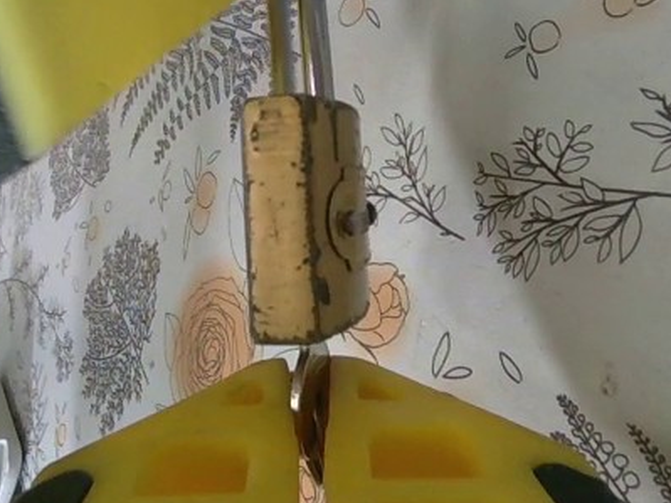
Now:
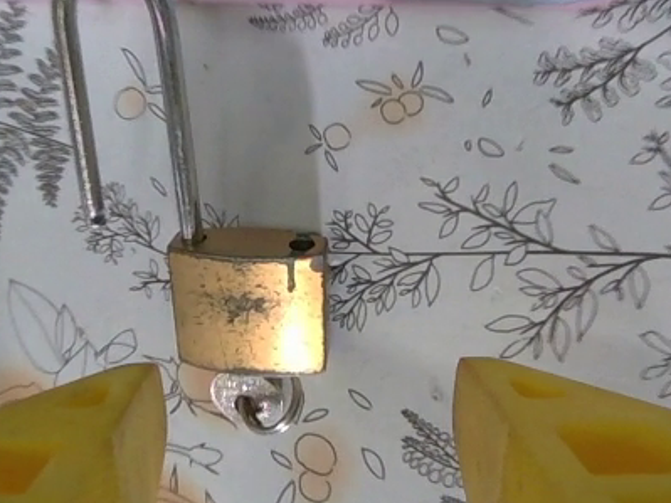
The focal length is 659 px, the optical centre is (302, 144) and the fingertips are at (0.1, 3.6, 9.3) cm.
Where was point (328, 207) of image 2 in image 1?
[518, 123]
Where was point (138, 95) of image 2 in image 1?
[359, 0]
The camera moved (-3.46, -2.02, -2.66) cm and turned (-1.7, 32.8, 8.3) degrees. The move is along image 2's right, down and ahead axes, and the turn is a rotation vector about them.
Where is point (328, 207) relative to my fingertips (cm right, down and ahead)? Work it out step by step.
Match in image 1: (518, 123)
Lens distortion: small
With the camera's turn undone = (518, 123) rotated by (1.7, -32.8, -8.3) degrees = (124, 101)
Shift in x = 124 - 328 = -204 px
Pixels from centre = 124 - 302 = -178 px
Depth = (focal length * move right - pixels from centre * move ahead) / shift = (659 * (-3.46) - (-178) * (-2.66)) / (-204) = (-2280.14 - 473.48) / (-204) = -2753.62 / (-204) = 13.5 cm
Right of the camera = (x - centre x) * depth / focal length = (328 - 302) * 13.5 / 659 = 0.5 cm
Down from the camera = (y - centre y) * depth / focal length = (207 - 144) * 13.5 / 659 = 1.3 cm
Offset = (right, down, depth) - fingertips = (0.5, 1.3, 13.5) - (0.1, 3.6, 9.3) = (0.4, -2.3, 4.2) cm
Between the fingers? no
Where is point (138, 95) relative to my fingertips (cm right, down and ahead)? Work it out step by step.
Match in image 1: (359, 0)
Lens distortion: small
With the camera's turn undone = (359, 0) rotated by (1.7, -32.8, -8.3) degrees = (-74, -20)
Shift in x = -74 - 138 = -212 px
Pixels from centre = -74 - 302 = -376 px
Depth = (focal length * move right - pixels from centre * move ahead) / shift = (659 * (-3.46) - (-376) * (-2.66)) / (-212) = (-2280.14 - 1000.16) / (-212) = -3280.3 / (-212) = 15.5 cm
Right of the camera = (x - centre x) * depth / focal length = (138 - 302) * 15.5 / 659 = -3.9 cm
Down from the camera = (y - centre y) * depth / focal length = (95 - 144) * 15.5 / 659 = -1.2 cm
Offset = (right, down, depth) - fingertips = (-3.9, -1.2, 15.5) - (0.1, 3.6, 9.3) = (-4.0, -4.8, 6.2) cm
Between the fingers? no
